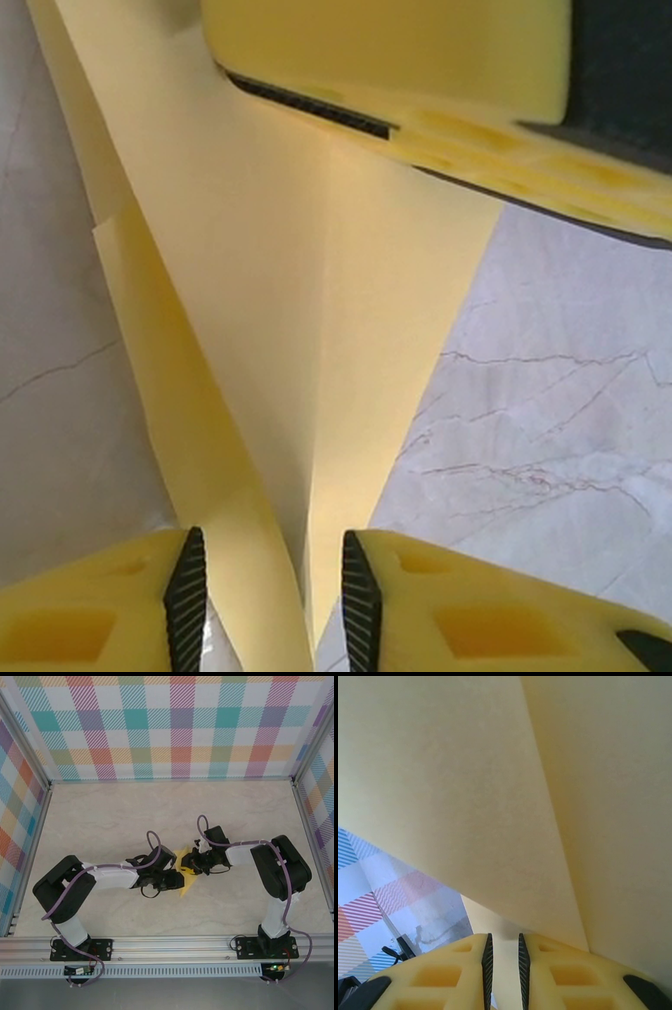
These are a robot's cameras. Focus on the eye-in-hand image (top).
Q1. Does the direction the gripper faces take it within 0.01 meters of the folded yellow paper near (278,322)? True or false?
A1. false

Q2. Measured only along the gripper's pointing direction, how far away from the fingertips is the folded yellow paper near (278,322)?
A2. roughly 0.024 meters

